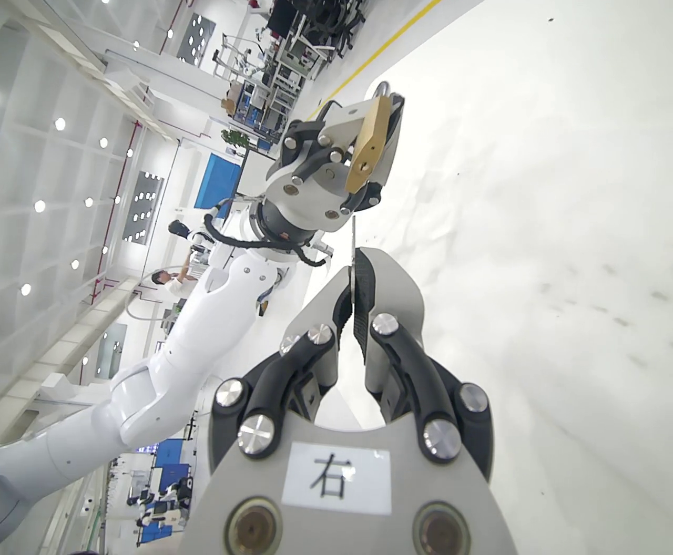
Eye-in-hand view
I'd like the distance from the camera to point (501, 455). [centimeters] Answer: Around 18.2 centimeters.
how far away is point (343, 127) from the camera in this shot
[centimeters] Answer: Around 17.5 centimeters.
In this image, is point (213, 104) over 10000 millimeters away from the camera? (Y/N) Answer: N.
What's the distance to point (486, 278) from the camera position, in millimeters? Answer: Around 242 millimeters.
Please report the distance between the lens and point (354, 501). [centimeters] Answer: Around 4.9 centimeters.
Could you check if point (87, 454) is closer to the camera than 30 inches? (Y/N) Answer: Y.
